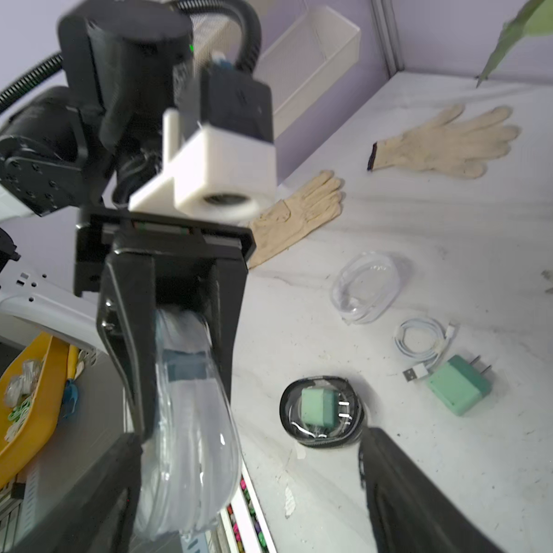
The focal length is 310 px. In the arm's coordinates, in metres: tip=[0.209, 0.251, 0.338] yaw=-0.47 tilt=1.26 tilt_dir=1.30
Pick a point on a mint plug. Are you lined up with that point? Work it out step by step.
Mint plug: at (457, 391)
Going straight down, the gripper lands at: (424, 535)
Error right in the picture ≈ 0.074 m
Error up in the picture ≈ 0.107 m
Picture right, in the arm's axes = (cos(yaw), sin(yaw)) = (cos(-0.47), sin(-0.47)) = (0.892, -0.453)
Picture up, in the arm's axes = (-sin(yaw), cos(yaw)) = (0.453, 0.892)
Move = error right × picture right + error up × picture up = 0.074 × (0.892, -0.453) + 0.107 × (0.453, 0.892) = (0.114, 0.062) m
Target = tip + move = (0.209, 0.251) + (0.114, 0.062) = (0.323, 0.313) m
Length of the move = √(0.114² + 0.062²) = 0.130 m
Lined up (within 0.02 m)? 0.130 ≥ 0.02, so no
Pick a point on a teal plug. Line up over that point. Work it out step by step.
Teal plug: at (319, 407)
Going straight down, the gripper lands at: (424, 535)
Error right in the picture ≈ -0.077 m
Error up in the picture ≈ 0.118 m
Picture right, in the arm's axes = (cos(yaw), sin(yaw)) = (cos(-0.47), sin(-0.47)) = (0.892, -0.453)
Picture up, in the arm's axes = (-sin(yaw), cos(yaw)) = (0.453, 0.892)
Move = error right × picture right + error up × picture up = -0.077 × (0.892, -0.453) + 0.118 × (0.453, 0.892) = (-0.015, 0.140) m
Target = tip + move = (0.209, 0.251) + (-0.015, 0.140) = (0.194, 0.391) m
Length of the move = √((-0.015)² + 0.140²) = 0.141 m
Lined up to begin with (within 0.02 m)? 0.141 ≥ 0.02, so no
